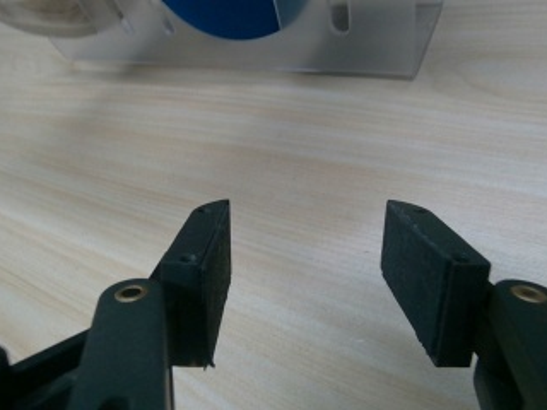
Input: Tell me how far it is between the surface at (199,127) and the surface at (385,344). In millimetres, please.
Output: 158
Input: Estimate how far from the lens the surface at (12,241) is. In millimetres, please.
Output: 222
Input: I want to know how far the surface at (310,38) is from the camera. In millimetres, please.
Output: 194
